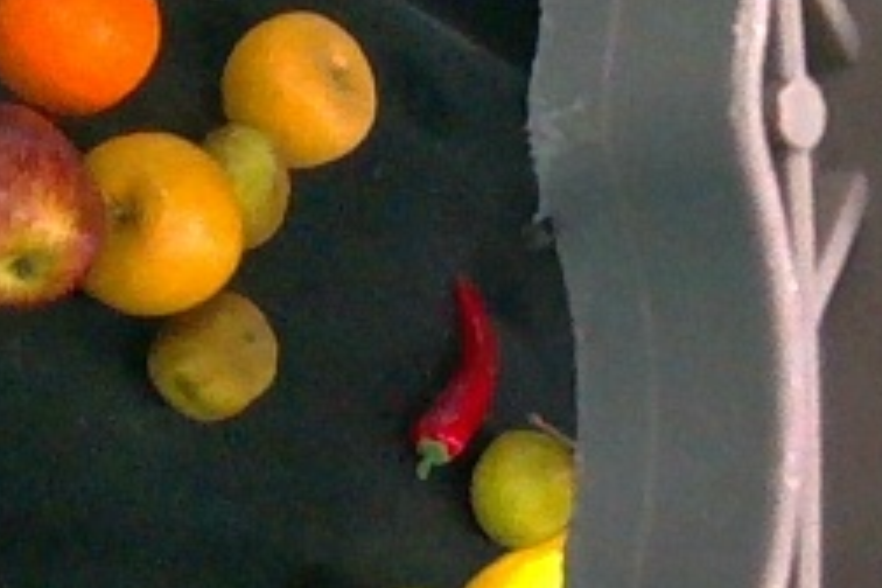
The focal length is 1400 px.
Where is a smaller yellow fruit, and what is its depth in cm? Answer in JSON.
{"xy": [215, 355], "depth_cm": 64.1}
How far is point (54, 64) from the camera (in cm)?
61.1
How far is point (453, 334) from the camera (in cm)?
86.8
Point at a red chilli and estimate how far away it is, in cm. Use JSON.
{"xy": [449, 425], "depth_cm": 79.8}
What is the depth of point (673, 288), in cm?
6.2
